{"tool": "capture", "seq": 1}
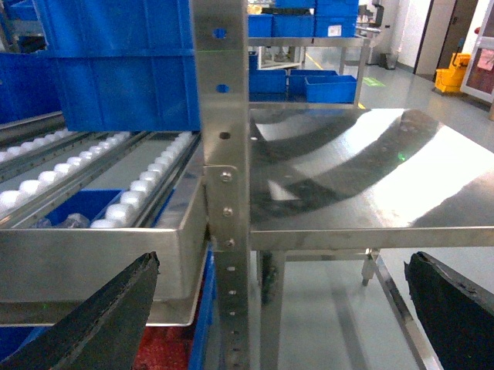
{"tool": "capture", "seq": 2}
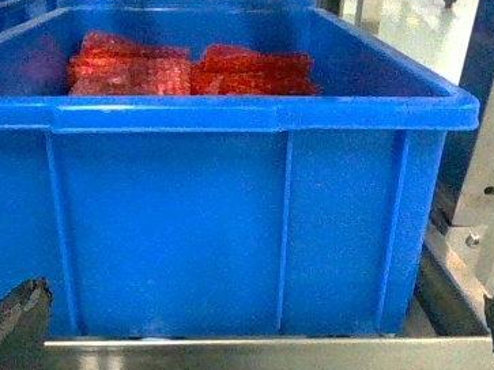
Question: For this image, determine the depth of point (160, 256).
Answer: About 32.6 cm from the camera.

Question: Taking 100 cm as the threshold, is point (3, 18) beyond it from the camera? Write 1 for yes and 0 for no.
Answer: 0

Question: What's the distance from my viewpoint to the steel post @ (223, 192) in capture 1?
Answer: It's about 36.3 cm away.

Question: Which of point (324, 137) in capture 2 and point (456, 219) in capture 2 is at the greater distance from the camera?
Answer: The farther one is point (456, 219) in capture 2.

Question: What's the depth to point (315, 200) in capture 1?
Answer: I'd say 49.9 cm.

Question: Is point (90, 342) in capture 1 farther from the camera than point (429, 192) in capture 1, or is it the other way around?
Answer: Point (429, 192) in capture 1 is more distant.

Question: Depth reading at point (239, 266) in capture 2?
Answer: Its depth is about 33.2 cm.

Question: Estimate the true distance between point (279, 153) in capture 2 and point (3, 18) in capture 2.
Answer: That's roughly 60.0 cm.

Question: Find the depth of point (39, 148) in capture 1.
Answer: Estimated at 61.2 cm.

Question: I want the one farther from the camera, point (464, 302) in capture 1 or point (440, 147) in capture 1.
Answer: Point (440, 147) in capture 1, by depth.

